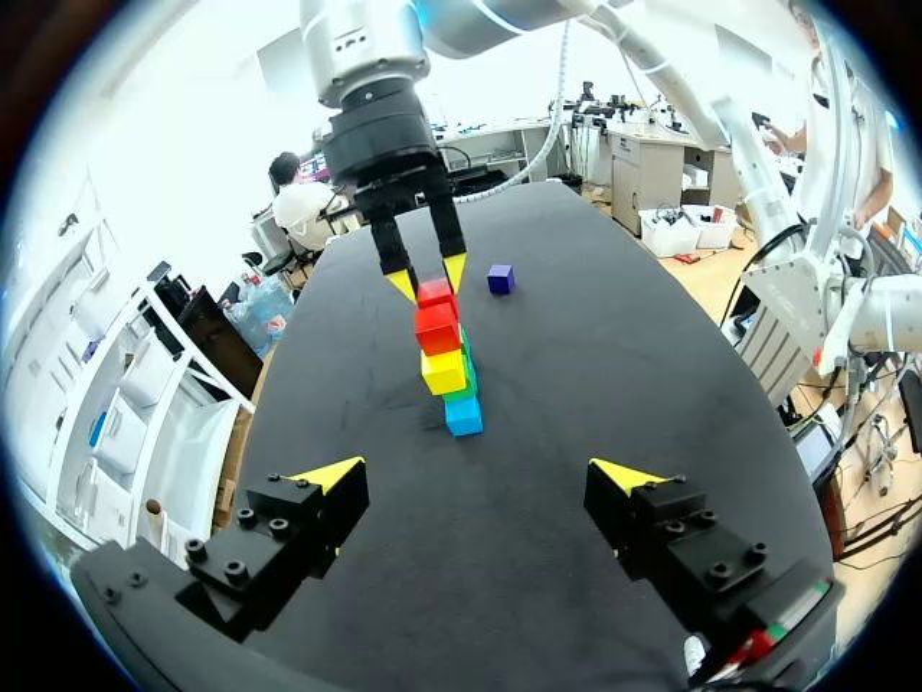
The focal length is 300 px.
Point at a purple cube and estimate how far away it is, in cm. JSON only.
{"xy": [500, 280], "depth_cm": 41.9}
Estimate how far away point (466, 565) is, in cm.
20.9
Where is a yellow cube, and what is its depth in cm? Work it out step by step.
Location: (442, 371)
Opposite edges: (423, 374), (464, 370)
Size in the image = √((464 - 423)² + (374 - 370)²) = 41 px
Physical size ≈ 3.4 cm
Depth = focal length · physical size / size in the image = 300 · 3.4 / 41 = 24.9 cm
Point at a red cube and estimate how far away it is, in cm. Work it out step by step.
Location: (437, 320)
Opposite edges: (430, 305), (444, 352)
Size in the image = √((444 - 430)² + (352 - 305)²) = 49 px
Physical size ≈ 4.1 cm
Depth = focal length · physical size / size in the image = 300 · 4.1 / 49 = 25.1 cm
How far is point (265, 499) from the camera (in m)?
0.065
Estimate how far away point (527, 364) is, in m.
0.343
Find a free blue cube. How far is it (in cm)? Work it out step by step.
Location: (463, 411)
Opposite edges: (445, 420), (481, 414)
Size in the image = √((481 - 445)² + (420 - 414)²) = 36 px
Physical size ≈ 3.4 cm
Depth = focal length · physical size / size in the image = 300 · 3.4 / 36 = 28.3 cm
